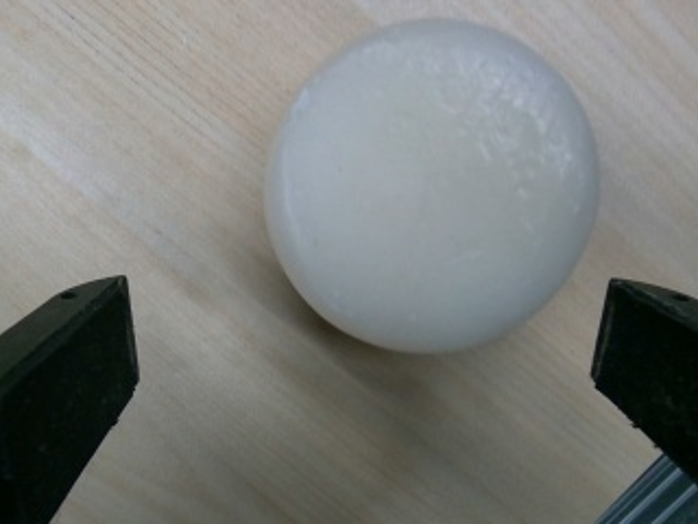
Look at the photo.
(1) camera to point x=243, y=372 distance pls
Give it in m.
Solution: Approximately 0.128 m.
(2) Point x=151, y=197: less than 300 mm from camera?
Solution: Yes.
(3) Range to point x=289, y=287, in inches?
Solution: Approximately 5.0 in.
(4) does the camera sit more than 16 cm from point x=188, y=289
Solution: No.
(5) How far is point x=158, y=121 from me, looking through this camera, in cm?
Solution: Approximately 12.2 cm.
